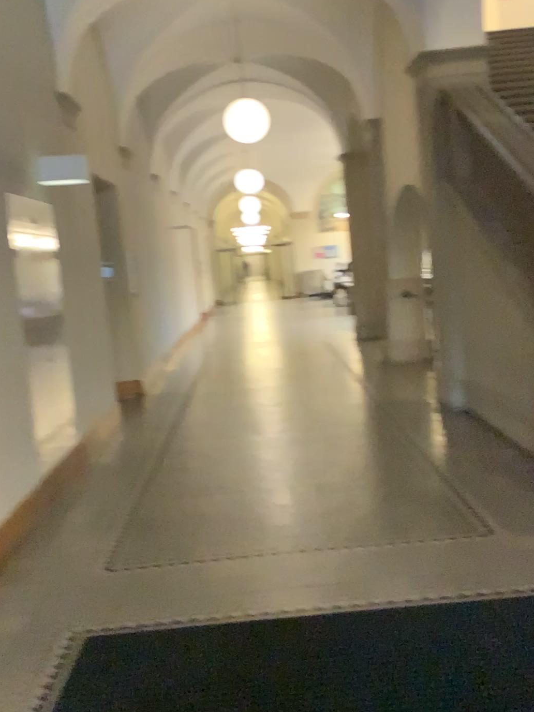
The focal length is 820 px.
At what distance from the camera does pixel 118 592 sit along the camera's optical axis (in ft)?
13.4

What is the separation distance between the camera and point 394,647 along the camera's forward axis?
330 cm

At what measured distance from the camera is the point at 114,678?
3.24 meters

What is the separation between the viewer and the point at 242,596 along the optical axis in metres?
3.90

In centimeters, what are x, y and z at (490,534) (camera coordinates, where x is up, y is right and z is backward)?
(-93, 117, -437)

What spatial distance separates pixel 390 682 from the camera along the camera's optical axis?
10.0ft

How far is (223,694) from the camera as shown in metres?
3.07

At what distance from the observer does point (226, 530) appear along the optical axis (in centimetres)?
479

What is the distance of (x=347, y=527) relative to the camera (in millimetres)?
4686

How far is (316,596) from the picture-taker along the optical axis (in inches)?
151
